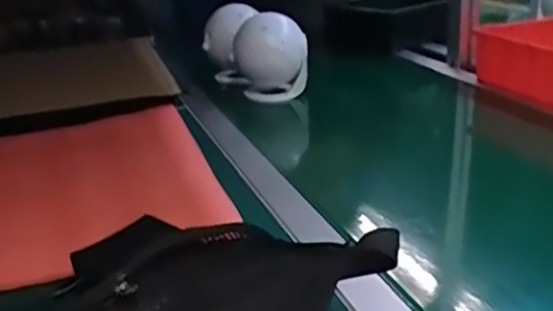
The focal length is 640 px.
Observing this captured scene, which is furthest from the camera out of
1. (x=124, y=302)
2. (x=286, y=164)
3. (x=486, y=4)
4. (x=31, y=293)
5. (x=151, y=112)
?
(x=486, y=4)

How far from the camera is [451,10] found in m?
1.17

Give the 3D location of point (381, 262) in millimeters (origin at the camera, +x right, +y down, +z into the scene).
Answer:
(74, 75, 452)

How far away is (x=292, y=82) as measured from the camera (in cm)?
104.3

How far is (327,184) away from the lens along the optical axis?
1.41m

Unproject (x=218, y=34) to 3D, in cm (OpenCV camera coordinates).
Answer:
(-9.9, -20.7, 109.4)

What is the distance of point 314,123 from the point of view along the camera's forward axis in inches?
54.67

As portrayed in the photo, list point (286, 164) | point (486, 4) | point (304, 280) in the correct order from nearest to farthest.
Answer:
1. point (304, 280)
2. point (286, 164)
3. point (486, 4)

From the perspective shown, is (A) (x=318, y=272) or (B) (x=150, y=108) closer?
(A) (x=318, y=272)

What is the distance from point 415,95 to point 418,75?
4.5 centimetres

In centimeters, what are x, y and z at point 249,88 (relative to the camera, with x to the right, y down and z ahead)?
(-4.4, -10.8, 104.2)

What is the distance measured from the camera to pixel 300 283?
0.41 metres

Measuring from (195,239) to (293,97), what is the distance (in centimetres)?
66.3

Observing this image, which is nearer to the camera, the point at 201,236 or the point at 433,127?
the point at 201,236

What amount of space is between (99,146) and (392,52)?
715mm

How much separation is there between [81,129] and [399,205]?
0.82 m

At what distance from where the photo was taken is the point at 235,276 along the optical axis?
1.324 ft

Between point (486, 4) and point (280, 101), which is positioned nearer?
point (280, 101)

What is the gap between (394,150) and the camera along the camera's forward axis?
1439 millimetres

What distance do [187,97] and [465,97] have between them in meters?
0.51

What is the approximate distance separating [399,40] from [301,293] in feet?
3.48

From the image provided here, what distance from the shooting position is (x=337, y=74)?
1.38m

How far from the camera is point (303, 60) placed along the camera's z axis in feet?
3.45
